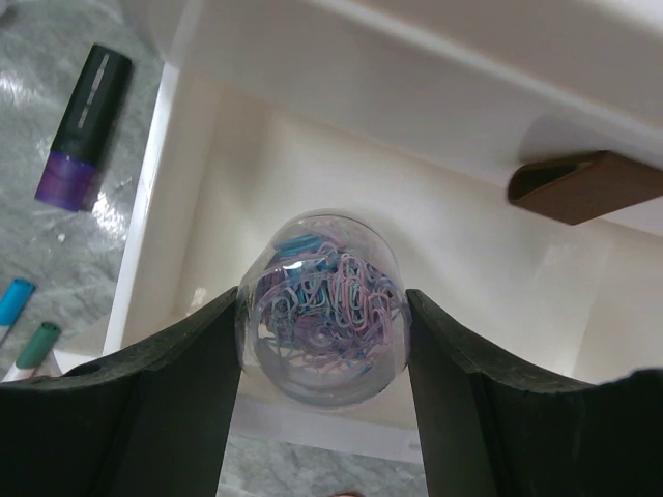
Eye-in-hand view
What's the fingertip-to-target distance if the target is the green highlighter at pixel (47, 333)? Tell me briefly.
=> 22.4 cm from the fingertips.
